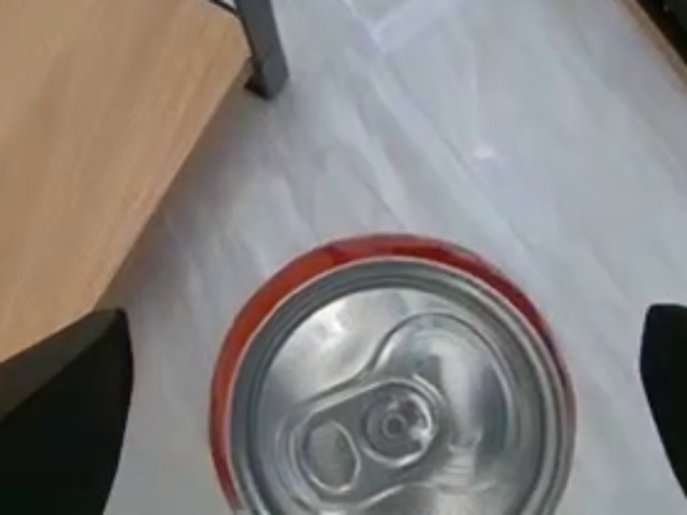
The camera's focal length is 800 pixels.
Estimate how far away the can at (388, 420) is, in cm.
13.4
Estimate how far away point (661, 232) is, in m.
0.25
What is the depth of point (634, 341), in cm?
25.0
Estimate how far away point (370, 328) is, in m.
0.13
